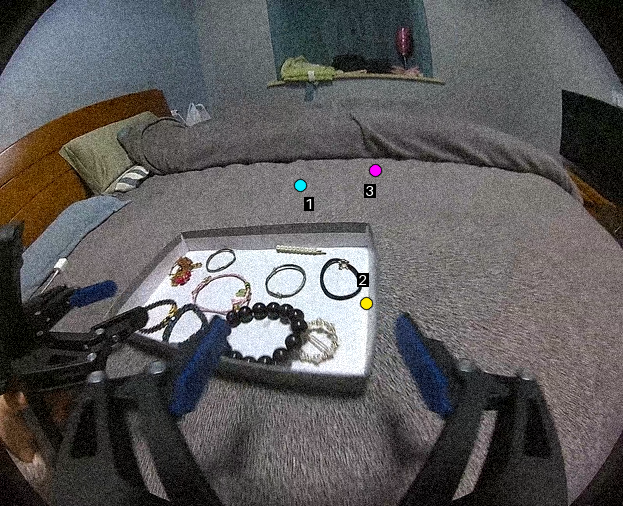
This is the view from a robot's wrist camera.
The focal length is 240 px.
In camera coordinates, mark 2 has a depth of 9 inches.
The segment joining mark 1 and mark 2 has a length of 14 inches.
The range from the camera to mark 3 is 21 inches.
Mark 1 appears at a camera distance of 20 inches.
